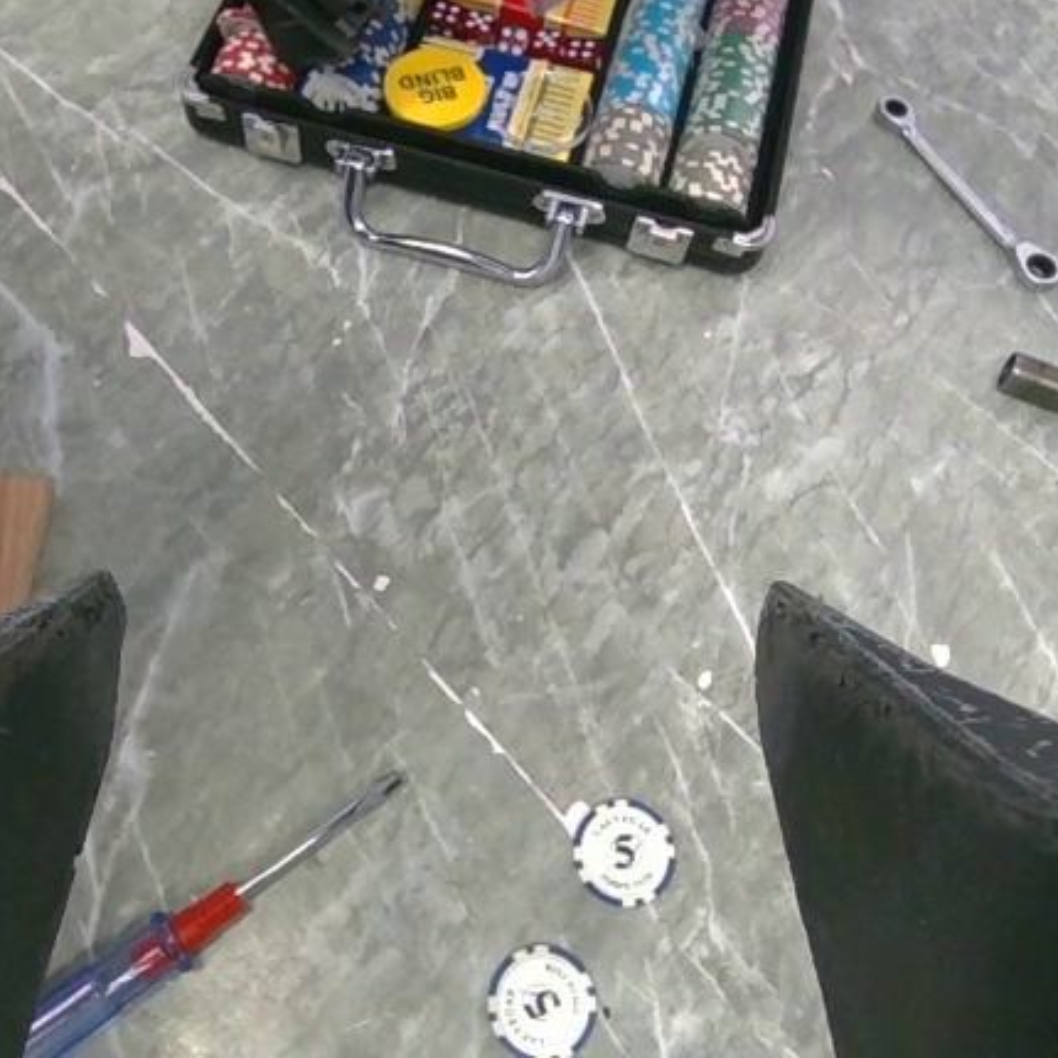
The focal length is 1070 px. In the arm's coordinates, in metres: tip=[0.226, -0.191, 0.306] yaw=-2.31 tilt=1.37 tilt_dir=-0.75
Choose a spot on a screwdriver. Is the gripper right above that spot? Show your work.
Screwdriver: pixel (180, 941)
Going straight down, the gripper lands at: (405, 873)
Offset right in the image ≈ -0.078 m
Offset up in the image ≈ -0.027 m
Image right, in the arm's axes = (cos(yaw), sin(yaw)) = (cos(-2.31), sin(-2.31)) = (-0.674, -0.739)
Image up, in the arm's axes = (-sin(yaw), cos(yaw)) = (0.739, -0.674)
Move = offset right * image right + offset up * image up = -0.078 * (-0.674, -0.739) + (-0.027) * (0.739, -0.674) = (0.033, 0.076) m
Goal = tip + move = (0.226, -0.191) + (0.033, 0.076) = (0.259, -0.115) m
Distance to move = sqrt(0.033^2 + 0.076^2) = 0.083 m
Lined up (within 0.02 m)? 0.083 >= 0.02, so no
